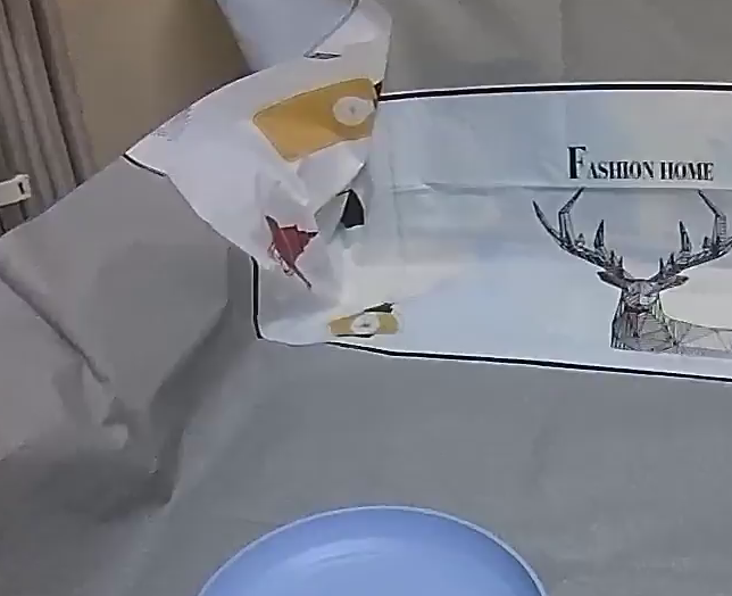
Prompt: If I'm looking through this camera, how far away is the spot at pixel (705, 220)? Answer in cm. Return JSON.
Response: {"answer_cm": 70.0}

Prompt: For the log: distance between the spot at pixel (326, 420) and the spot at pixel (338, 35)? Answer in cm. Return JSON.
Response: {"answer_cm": 34.2}

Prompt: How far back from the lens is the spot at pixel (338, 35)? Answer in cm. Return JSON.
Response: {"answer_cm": 73.6}

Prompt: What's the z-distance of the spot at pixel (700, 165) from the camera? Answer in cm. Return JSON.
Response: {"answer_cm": 68.8}

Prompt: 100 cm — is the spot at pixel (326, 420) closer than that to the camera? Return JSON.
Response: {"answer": true}

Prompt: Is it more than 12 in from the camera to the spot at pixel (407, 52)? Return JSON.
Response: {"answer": true}

